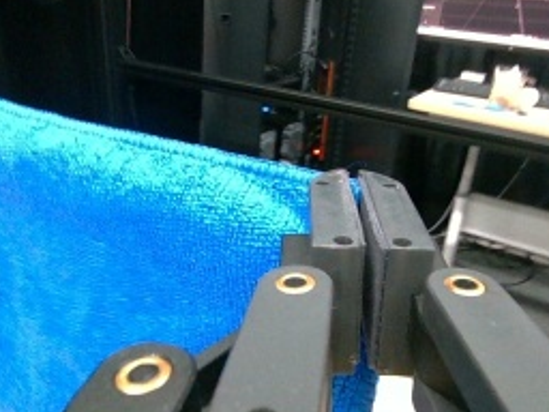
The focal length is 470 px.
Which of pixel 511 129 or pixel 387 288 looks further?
pixel 511 129

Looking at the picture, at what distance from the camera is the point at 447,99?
45.76 inches

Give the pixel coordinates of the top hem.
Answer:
(76, 131)

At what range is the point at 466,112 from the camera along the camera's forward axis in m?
1.05

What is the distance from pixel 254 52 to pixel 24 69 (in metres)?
0.65

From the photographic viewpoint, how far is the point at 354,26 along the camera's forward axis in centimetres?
182.6

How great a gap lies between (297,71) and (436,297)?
2.00 m

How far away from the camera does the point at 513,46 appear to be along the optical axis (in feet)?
4.21

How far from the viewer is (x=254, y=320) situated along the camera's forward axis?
0.06m

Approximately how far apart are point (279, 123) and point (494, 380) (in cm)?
187.4

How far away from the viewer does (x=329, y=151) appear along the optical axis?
2.07m

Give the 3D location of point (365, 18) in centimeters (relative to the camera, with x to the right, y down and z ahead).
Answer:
(34.4, -70.6, 170.9)

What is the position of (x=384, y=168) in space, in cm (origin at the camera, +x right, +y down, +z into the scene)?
(37.0, -12.5, 152.6)

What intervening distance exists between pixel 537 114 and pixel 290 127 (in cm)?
103.8

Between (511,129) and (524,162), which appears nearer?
(511,129)

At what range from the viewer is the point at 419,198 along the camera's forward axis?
1.96 m

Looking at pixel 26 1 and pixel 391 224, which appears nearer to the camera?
pixel 391 224

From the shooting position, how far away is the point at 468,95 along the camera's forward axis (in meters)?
1.21
